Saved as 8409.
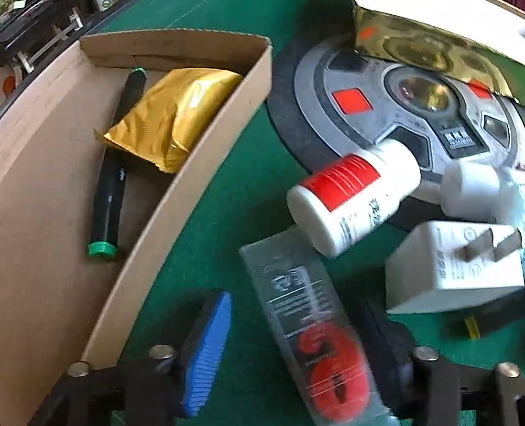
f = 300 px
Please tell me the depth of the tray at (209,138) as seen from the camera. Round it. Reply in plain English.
The photo places the tray at (209,138) at a depth of 14 cm.
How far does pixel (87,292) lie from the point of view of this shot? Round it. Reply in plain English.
Measured from the camera, pixel (87,292) is 13 cm away.
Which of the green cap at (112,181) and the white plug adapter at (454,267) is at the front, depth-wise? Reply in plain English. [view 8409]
Looking at the green cap at (112,181) and the white plug adapter at (454,267), what sits nearer the lens is the white plug adapter.
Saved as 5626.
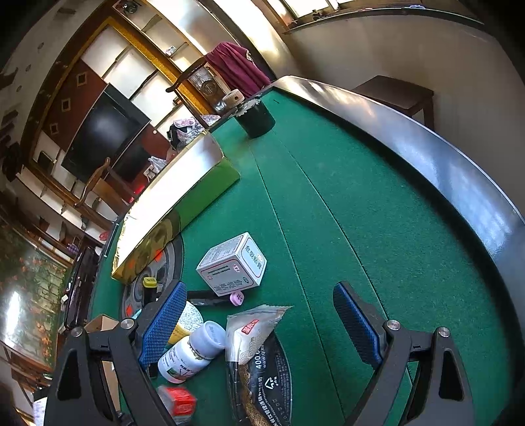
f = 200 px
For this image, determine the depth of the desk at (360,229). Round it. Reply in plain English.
The z-distance from the camera to the desk at (360,229) is 15 cm.
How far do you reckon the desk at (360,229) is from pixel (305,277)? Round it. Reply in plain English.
distance from the desk at (360,229) to pixel (305,277) is roughly 6 cm
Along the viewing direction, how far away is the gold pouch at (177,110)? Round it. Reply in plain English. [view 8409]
The gold pouch at (177,110) has a depth from the camera of 14 cm.
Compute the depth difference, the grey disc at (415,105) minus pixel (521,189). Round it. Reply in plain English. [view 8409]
With pixel (521,189) set to zero depth, the grey disc at (415,105) sits at 8 cm.
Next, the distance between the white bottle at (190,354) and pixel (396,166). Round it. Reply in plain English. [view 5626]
The real-world distance between the white bottle at (190,354) and pixel (396,166) is approximately 25 cm.
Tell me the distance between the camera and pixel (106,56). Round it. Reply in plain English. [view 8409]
From where the picture was taken, pixel (106,56) is about 21 cm away.
